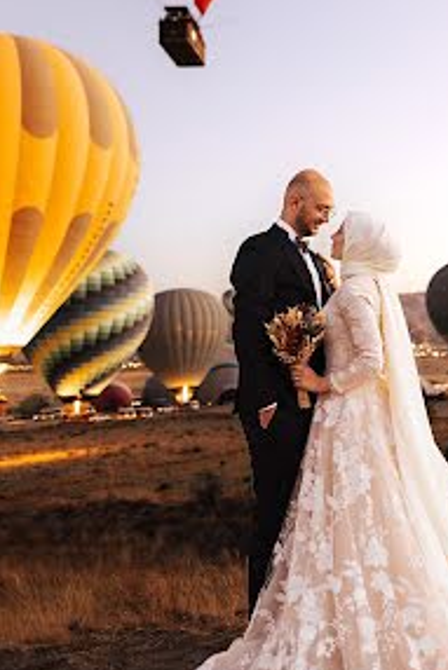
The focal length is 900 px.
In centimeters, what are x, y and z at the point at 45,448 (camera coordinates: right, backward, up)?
(-694, -3727, -434)

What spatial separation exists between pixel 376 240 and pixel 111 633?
454 cm

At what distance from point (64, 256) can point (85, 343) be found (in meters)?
20.4

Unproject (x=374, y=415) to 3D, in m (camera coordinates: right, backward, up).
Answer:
(0.88, -5.26, -0.46)

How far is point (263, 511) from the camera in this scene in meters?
5.66

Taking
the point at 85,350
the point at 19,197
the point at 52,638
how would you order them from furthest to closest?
the point at 85,350, the point at 19,197, the point at 52,638

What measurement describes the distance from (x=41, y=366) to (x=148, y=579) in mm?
45575

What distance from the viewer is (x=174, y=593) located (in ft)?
31.4

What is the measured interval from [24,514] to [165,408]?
129ft

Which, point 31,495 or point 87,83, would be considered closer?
point 31,495

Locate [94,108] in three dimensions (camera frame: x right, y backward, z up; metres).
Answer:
(-4.70, -32.45, 8.25)

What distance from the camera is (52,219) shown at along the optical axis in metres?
32.2

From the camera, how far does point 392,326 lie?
528 cm

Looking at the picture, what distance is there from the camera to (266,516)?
222 inches

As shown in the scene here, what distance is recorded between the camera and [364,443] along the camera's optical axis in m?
5.24

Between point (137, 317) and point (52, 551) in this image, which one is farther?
point (137, 317)

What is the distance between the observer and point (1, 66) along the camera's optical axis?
1189 inches

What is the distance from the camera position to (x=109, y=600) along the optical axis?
9476 mm

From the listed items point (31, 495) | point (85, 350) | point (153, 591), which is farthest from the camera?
point (85, 350)

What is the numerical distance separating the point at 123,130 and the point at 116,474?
1334 cm

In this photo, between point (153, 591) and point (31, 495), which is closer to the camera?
point (153, 591)

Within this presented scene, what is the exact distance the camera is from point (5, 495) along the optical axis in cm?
2470

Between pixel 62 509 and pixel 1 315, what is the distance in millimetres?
13222
